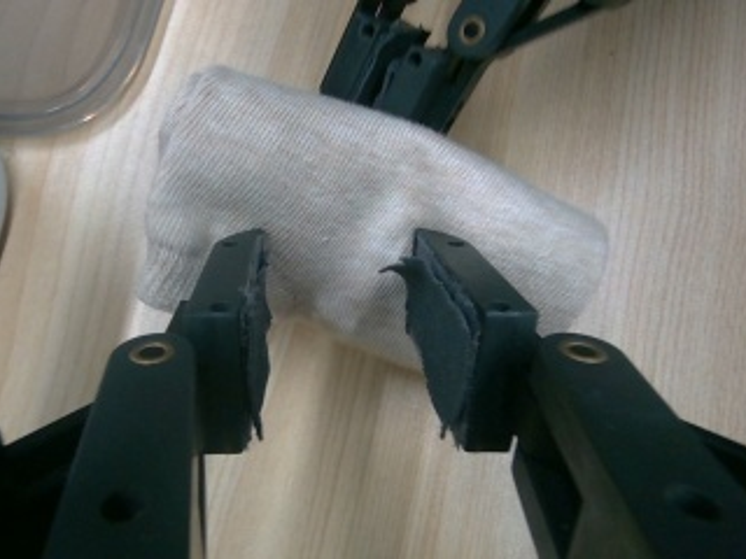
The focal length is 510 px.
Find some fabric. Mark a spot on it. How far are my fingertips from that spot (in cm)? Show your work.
Where the fingertips would meet: pixel (325, 257), depth ≈ 10.8 cm
Fabric: pixel (290, 164), depth ≈ 10.5 cm
Forward = object depth - fingertip depth = 10.5 - 10.8 = -0.3 cm
Right of the fingertips ≈ -0.7 cm
Down from the fingertips ≈ -1.9 cm
Total distance = √(forward² + right² + down²) = √((-0.3)² + (-0.7)² + (-1.9)²) = 2.0 cm
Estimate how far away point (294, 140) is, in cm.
10.3
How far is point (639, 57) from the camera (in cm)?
15.1
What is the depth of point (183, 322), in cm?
7.6
